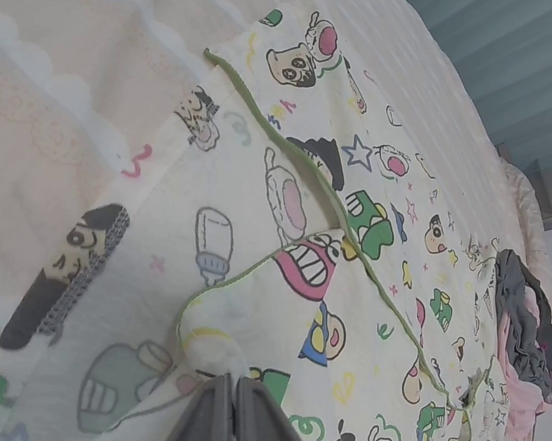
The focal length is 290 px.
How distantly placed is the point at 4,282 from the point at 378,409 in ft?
0.715

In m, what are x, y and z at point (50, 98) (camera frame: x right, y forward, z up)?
(-0.093, 0.096, 0.053)

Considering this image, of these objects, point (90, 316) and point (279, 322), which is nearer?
point (90, 316)

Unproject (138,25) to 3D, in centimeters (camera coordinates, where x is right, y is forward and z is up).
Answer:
(-7.3, 13.4, 11.1)

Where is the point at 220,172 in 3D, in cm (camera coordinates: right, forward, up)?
(-2.7, 14.3, 2.4)

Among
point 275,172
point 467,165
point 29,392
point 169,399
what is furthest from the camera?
point 467,165

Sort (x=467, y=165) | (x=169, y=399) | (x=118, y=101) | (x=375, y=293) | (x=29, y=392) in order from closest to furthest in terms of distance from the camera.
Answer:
1. (x=29, y=392)
2. (x=169, y=399)
3. (x=118, y=101)
4. (x=375, y=293)
5. (x=467, y=165)

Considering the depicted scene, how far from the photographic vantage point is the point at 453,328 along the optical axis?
11.43 inches

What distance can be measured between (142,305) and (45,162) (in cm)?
6.8

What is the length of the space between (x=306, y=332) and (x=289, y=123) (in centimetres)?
12.4

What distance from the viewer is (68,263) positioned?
87mm

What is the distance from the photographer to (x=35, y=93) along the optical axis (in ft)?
0.301

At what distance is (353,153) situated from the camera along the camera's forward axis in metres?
0.215

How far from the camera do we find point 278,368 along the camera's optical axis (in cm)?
12.5

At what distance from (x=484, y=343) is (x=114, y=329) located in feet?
1.542

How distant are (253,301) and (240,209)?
4.6 centimetres

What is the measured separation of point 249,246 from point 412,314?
152mm

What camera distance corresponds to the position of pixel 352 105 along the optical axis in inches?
8.91

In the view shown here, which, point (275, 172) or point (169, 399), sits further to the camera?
point (275, 172)

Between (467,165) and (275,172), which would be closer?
(275,172)

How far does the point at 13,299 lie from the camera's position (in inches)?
2.82

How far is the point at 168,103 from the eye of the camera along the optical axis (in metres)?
0.134

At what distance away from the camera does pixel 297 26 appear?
0.750ft
